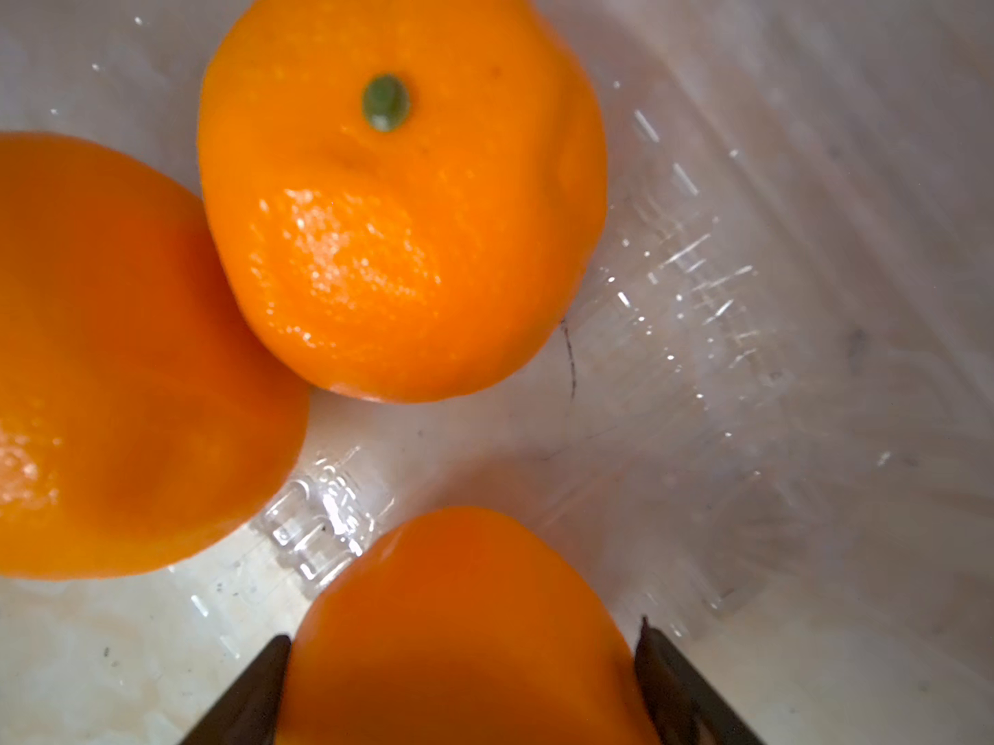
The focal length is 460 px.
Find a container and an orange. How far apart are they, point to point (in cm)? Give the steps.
Container: at (798, 438), depth ~ 12.0 cm
Orange: at (405, 247), depth ~ 7.0 cm
Offset across the image ~ 10.2 cm
Depth offset = 12.0 - 7.0 = 5.0 cm
Distance = sqrt(offset across the image**2 + depth offset**2) = sqrt(10.2**2 + 5.0**2) = 11.4 cm
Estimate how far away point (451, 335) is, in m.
0.076
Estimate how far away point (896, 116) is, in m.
0.113
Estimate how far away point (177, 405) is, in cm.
7.7
